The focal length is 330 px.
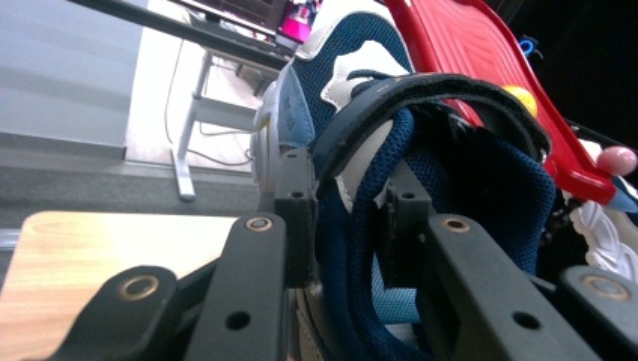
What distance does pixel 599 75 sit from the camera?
124.9 centimetres

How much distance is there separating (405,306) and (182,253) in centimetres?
39.7

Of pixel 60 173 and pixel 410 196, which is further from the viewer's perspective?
pixel 60 173

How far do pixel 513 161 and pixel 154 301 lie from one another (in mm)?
109

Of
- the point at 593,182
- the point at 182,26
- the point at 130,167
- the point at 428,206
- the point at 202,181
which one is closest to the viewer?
the point at 428,206

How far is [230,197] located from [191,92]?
568mm

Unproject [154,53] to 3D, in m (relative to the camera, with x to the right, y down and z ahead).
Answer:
(-0.936, -0.724, 1.847)

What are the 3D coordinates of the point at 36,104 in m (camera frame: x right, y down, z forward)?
(-1.141, -0.308, 1.312)

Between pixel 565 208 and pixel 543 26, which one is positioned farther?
pixel 543 26

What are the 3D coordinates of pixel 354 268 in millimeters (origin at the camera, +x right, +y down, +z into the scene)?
(10, 25, 92)

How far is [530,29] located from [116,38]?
5.705 ft

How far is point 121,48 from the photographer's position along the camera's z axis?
1.33 metres

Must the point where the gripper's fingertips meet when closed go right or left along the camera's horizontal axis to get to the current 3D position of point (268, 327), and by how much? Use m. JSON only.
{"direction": "left", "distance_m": 0.018}

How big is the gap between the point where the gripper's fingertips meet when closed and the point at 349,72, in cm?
7.7

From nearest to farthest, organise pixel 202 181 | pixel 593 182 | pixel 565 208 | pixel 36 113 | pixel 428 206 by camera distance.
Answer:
1. pixel 428 206
2. pixel 593 182
3. pixel 565 208
4. pixel 36 113
5. pixel 202 181

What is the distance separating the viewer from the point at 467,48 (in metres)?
0.38

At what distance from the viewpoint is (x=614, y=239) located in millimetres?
369

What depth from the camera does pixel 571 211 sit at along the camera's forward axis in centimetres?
38.7

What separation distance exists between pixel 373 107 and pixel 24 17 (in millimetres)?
1593

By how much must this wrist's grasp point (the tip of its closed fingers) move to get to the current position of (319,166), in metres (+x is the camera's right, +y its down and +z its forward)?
(-0.009, -0.006, -0.011)

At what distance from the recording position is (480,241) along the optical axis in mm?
70

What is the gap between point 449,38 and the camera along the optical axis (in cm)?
36.6

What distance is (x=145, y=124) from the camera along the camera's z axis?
1.98 metres

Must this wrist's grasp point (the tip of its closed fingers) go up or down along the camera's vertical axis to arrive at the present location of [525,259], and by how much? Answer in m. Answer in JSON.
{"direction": "down", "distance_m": 0.023}

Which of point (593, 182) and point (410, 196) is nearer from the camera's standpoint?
point (410, 196)

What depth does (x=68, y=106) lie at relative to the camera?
136.8 cm

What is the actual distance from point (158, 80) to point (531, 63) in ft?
6.25
